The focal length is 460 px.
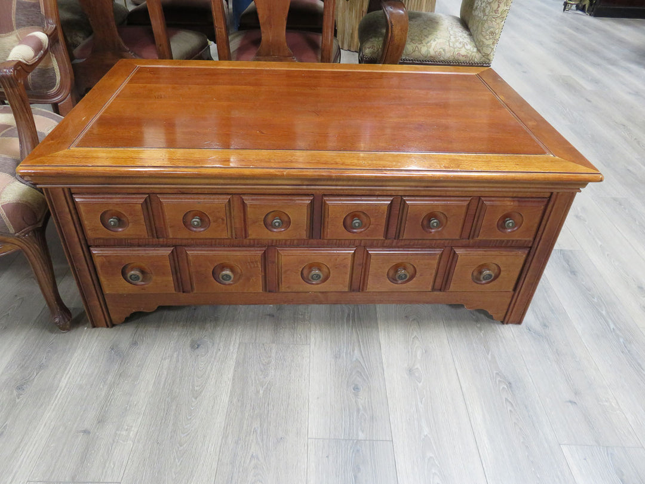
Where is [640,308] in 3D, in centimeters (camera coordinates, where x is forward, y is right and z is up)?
(140, 96, -20)

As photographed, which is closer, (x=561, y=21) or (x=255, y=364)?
(x=255, y=364)

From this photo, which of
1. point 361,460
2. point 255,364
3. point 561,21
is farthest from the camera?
point 561,21

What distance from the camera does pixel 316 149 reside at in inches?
40.7

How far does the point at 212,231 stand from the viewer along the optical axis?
1.07m

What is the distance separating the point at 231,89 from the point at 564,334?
115cm

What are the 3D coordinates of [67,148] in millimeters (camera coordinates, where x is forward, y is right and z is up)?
(990, -544, 199)

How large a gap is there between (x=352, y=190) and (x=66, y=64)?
972 millimetres

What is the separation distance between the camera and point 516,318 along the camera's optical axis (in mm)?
1305

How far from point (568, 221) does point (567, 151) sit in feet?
2.65

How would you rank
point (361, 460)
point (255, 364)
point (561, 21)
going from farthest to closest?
point (561, 21)
point (255, 364)
point (361, 460)

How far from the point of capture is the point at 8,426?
1021 mm

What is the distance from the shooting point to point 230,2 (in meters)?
3.60

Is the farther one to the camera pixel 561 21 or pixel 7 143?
pixel 561 21

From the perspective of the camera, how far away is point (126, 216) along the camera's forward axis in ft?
3.39

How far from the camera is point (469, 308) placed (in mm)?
1259

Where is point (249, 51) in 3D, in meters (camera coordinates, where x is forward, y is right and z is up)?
(1.79, -0.28, 0.73)

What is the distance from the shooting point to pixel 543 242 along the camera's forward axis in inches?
44.5

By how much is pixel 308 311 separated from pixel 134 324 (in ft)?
1.56

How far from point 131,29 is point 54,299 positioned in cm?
123

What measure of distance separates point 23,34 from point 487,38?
5.18 ft

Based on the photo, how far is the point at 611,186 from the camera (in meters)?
1.98

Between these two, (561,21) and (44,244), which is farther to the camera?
(561,21)
